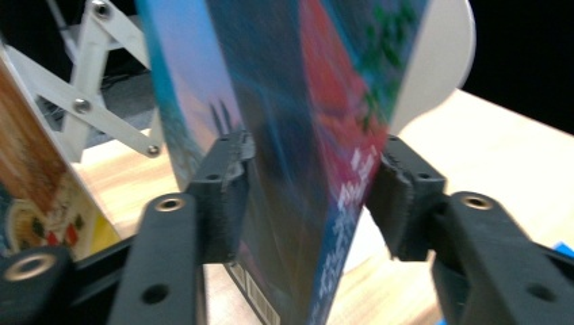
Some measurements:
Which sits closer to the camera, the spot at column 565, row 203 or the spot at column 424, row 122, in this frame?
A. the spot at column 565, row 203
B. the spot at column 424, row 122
A.
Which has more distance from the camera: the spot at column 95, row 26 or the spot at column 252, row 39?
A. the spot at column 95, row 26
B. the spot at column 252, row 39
A.
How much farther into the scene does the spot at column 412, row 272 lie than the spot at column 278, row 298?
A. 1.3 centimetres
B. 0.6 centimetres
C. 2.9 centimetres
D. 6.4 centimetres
D.
